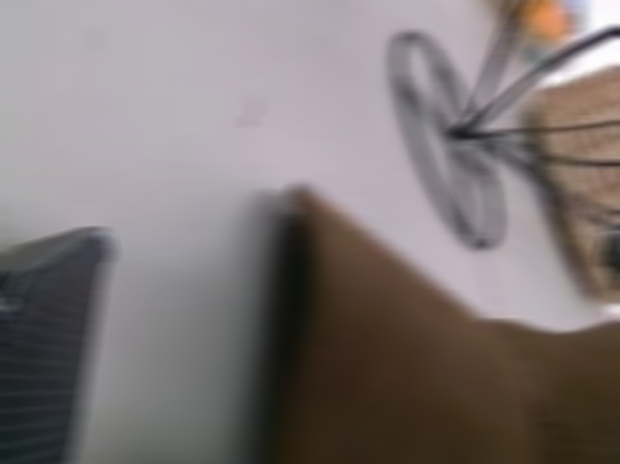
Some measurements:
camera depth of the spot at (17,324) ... 6.8 cm
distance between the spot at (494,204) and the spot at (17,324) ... 39.0 cm
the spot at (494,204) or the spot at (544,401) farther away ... the spot at (494,204)
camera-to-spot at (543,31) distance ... 55.0 cm
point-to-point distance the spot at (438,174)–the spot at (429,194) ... 2.1 cm
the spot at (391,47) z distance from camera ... 33.1 cm
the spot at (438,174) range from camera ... 33.3 cm
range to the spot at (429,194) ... 31.6 cm
